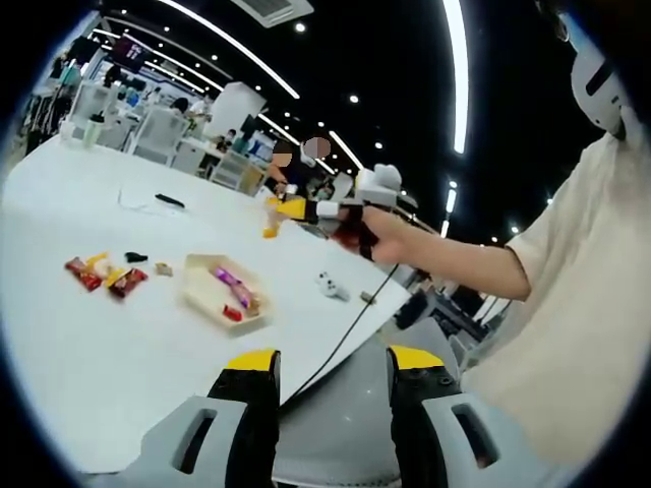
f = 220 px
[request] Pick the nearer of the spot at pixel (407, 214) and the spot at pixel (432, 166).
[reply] the spot at pixel (432, 166)
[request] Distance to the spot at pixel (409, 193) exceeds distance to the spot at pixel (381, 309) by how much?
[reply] approximately 421.3 cm
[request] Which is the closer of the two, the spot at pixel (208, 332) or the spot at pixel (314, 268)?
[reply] the spot at pixel (208, 332)
